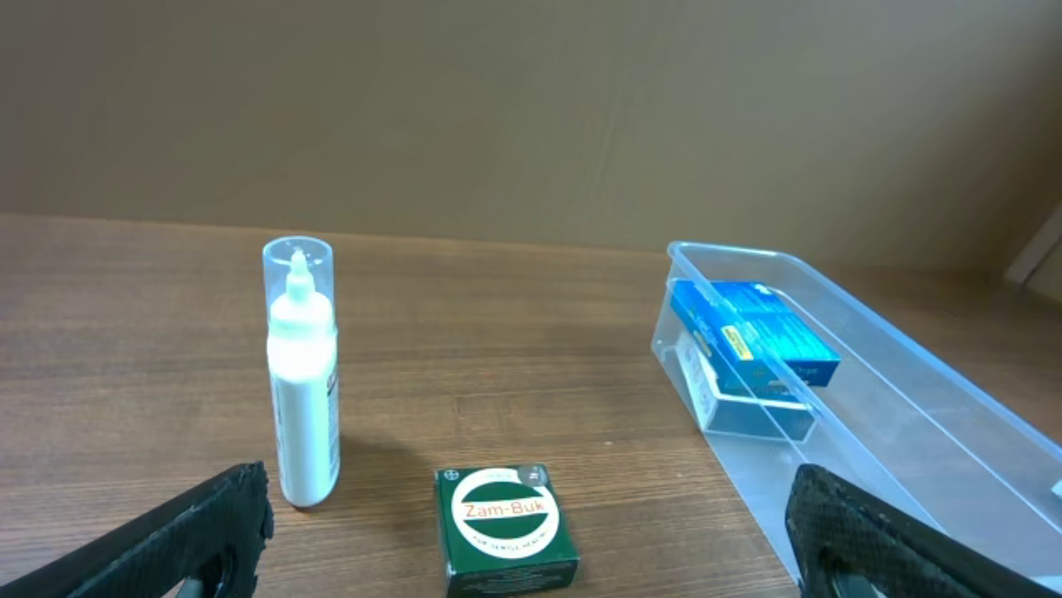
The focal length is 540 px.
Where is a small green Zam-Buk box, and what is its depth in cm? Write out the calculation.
Location: (510, 555)
Edges: (441, 535), (565, 524)
Apparent span = sqrt((565 - 441)**2 + (535 - 524)**2) = 124 px
Physical span ~ 6.3 cm
Distance = focal length * physical span / apparent span = 540 * 6.3 / 124 = 27.4 cm
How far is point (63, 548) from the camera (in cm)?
24.6
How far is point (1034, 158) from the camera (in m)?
0.767
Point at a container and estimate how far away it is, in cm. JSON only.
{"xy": [916, 437], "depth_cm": 35.7}
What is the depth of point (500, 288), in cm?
54.0
